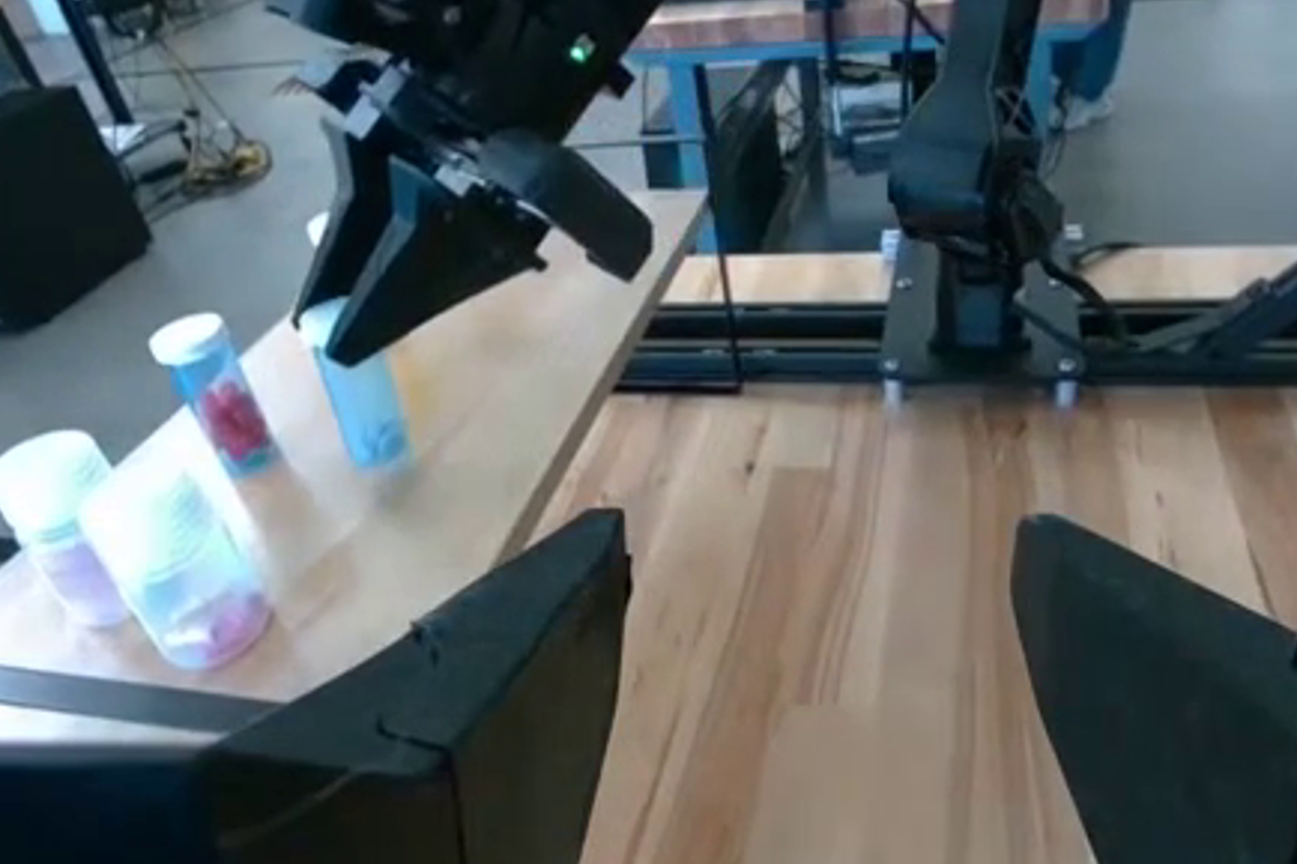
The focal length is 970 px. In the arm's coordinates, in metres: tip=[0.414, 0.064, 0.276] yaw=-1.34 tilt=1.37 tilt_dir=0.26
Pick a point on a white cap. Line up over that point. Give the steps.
White cap: at (43, 476)
Where the gripper would land: below the picture
Offset right in the picture ≈ -0.247 m
Offset up in the picture ≈ 0.159 m
Picture right, in the arm's axes = (cos(yaw), sin(yaw)) = (cos(-1.34), sin(-1.34)) = (0.229, -0.973)
Picture up, in the arm's axes = (-sin(yaw), cos(yaw)) = (0.973, 0.229)
Move = offset right × picture right + offset up × picture up = -0.247 × (0.229, -0.973) + 0.159 × (0.973, 0.229) = (0.098, 0.277) m
New position = tip + move = (0.414, 0.064) + (0.098, 0.277) = (0.512, 0.341) m
Length of the move = √(0.098² + 0.277²) = 0.294 m
Lined up before moving (within 0.02 m)? 0.294 ≥ 0.02, so no
